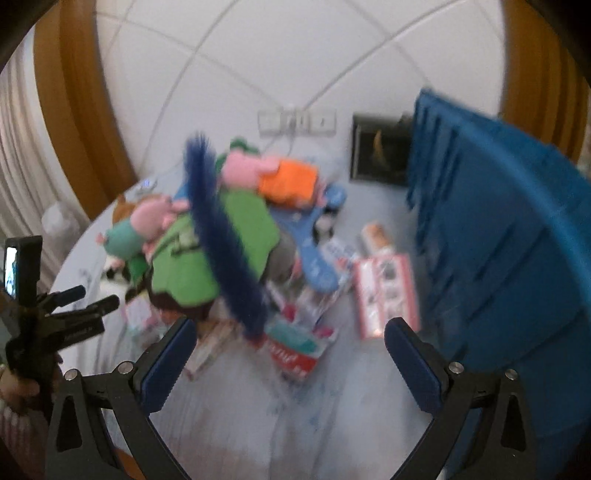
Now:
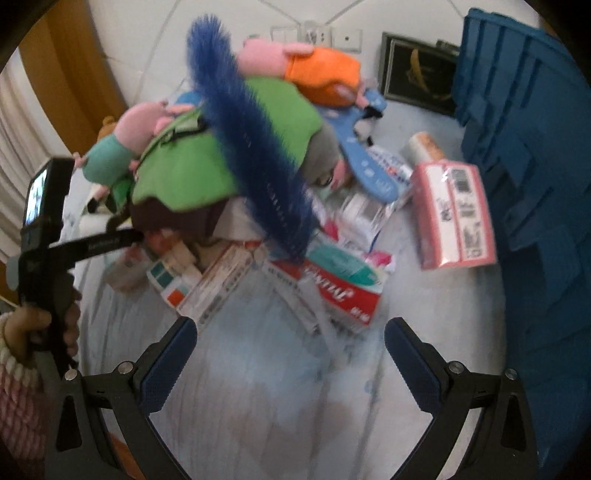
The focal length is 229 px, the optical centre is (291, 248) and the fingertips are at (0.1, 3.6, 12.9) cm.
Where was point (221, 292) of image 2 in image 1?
[212, 353]
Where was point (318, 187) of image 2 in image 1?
[281, 281]
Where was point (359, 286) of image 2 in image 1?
[302, 353]
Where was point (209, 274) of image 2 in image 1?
[205, 340]
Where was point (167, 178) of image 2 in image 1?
[176, 281]
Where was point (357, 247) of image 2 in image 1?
[305, 325]
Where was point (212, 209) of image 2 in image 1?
[206, 305]
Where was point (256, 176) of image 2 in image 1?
[231, 286]
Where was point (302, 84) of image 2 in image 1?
[271, 197]
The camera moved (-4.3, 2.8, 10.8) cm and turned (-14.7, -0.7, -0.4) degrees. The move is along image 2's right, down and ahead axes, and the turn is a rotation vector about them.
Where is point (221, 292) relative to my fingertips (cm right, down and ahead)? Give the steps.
In image 1: (212, 353)
Lens distortion: too large to triangulate
Estimated depth: about 22.6 cm
Right of the camera: about -7.3 cm
Down from the camera: about 4.5 cm
From the fingertips = (right, down, depth) - fingertips = (-7.3, 4.5, 22.6) - (0.1, 3.6, 12.9) = (-7.4, 0.9, 9.7) cm
Is that point where the fingertips would close? no
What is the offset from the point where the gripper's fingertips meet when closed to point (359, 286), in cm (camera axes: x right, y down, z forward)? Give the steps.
In image 1: (302, 353)
Lens distortion: small
With the camera's turn undone = (302, 353) rotated by (14.7, 0.7, 0.4) degrees = (303, 288)
Shift in x = 303 - 359 = -56 px
Pixels from centre = 303 - 291 = 12 px
Depth = (focal length * move right - pixels from centre * move ahead) / shift = (229 * (-4.3) - 12 * 10.8) / (-56) = (-984.7 - 129.6) / (-56) = -1114.3 / (-56) = 19.9 cm
Right of the camera: about 6.2 cm
Down from the camera: about 3.4 cm
From the fingertips = (right, down, depth) - fingertips = (6.2, 3.4, 19.9) - (0.1, 3.6, 12.9) = (6.1, -0.2, 7.0) cm
Is that point where the fingertips would close? no
